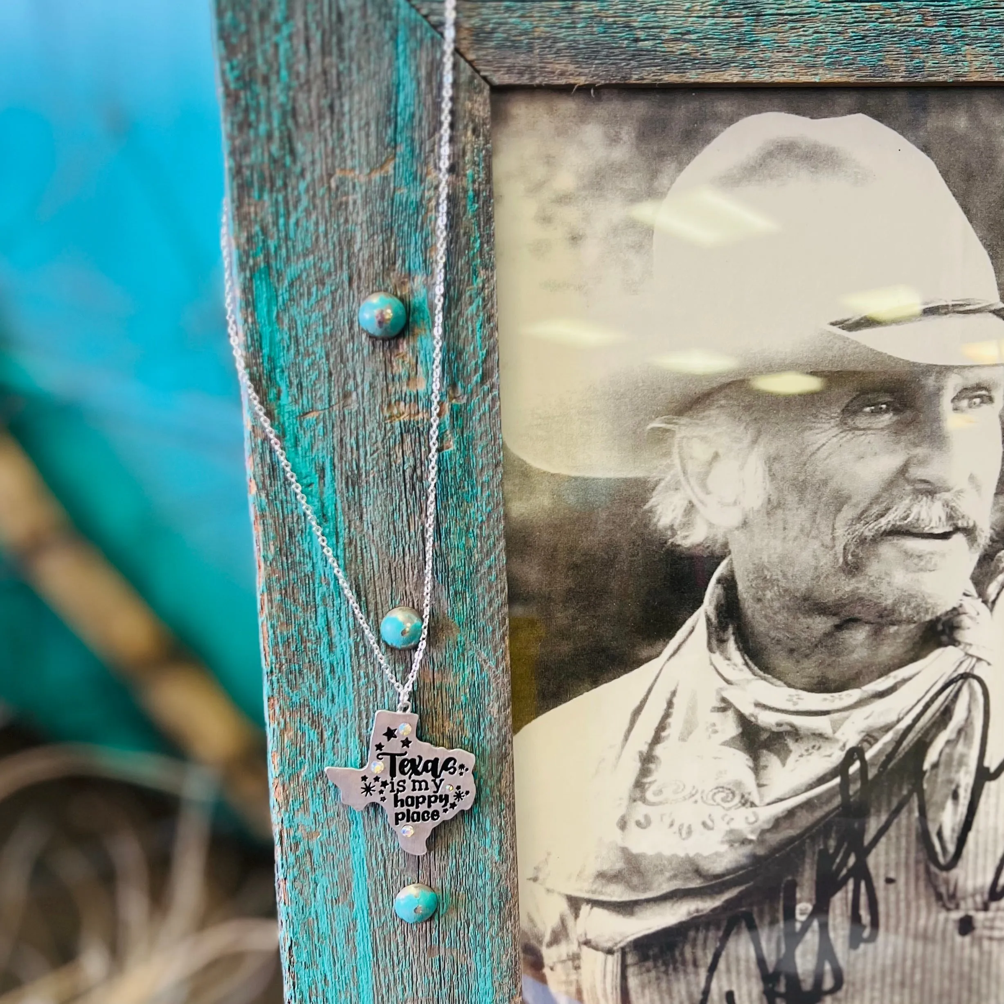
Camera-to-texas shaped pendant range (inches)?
Roughly 13.8 inches.

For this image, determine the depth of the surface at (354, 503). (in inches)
Roughly 13.4 inches.

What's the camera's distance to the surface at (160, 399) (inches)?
Roughly 19.2 inches.

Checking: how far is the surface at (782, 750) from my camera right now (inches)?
Roughly 14.8 inches.

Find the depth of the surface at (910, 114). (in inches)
Roughly 13.8 inches.

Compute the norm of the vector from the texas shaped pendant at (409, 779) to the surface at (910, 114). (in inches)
Roughly 9.6 inches.

